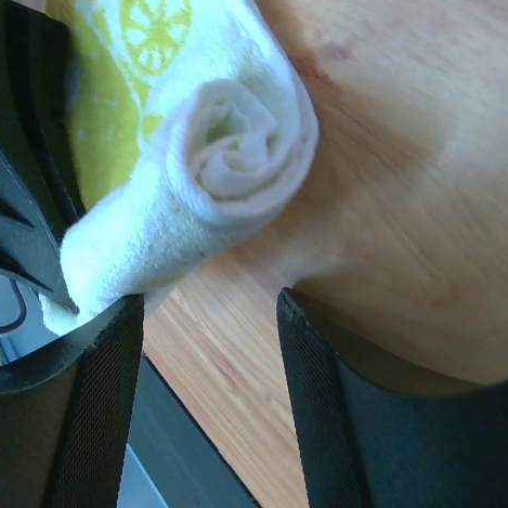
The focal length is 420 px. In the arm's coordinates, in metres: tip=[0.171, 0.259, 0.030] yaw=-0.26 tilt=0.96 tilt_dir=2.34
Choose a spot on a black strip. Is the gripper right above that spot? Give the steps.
Black strip: at (183, 464)
Spot straight below the gripper: (253, 284)
Gap right in the picture ≈ -0.057 m
Gap up in the picture ≈ -0.159 m
Picture right, in the arm's axes = (cos(yaw), sin(yaw)) = (cos(-0.26), sin(-0.26)) = (0.966, -0.257)
Picture up, in the arm's axes = (-sin(yaw), cos(yaw)) = (0.257, 0.966)
Move = gap right × picture right + gap up × picture up = -0.057 × (0.966, -0.257) + (-0.159) × (0.257, 0.966) = (-0.096, -0.139) m
New position = tip + move = (0.171, 0.259) + (-0.096, -0.139) = (0.075, 0.120) m
Distance to move = √((-0.096)² + (-0.139)²) = 0.169 m
Lined up (within 0.02 m)? 0.169 ≥ 0.02, so no
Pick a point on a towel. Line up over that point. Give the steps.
Towel: at (193, 122)
Spot straight below the gripper: (253, 284)
Gap right in the picture ≈ 0.010 m (measured in the arm's xy plane; from this camera angle, the point appears left of the landing spot)
Gap up in the picture ≈ 0.065 m
Picture right, in the arm's axes = (cos(yaw), sin(yaw)) = (cos(-0.26), sin(-0.26)) = (0.966, -0.257)
Picture up, in the arm's axes = (-sin(yaw), cos(yaw)) = (0.257, 0.966)
Move = gap right × picture right + gap up × picture up = 0.010 × (0.966, -0.257) + 0.065 × (0.257, 0.966) = (0.026, 0.060) m
New position = tip + move = (0.171, 0.259) + (0.026, 0.060) = (0.197, 0.319) m
Distance to move = √(0.026² + 0.060²) = 0.065 m
Lined up before moving (within 0.02 m)? 0.065 ≥ 0.02, so no
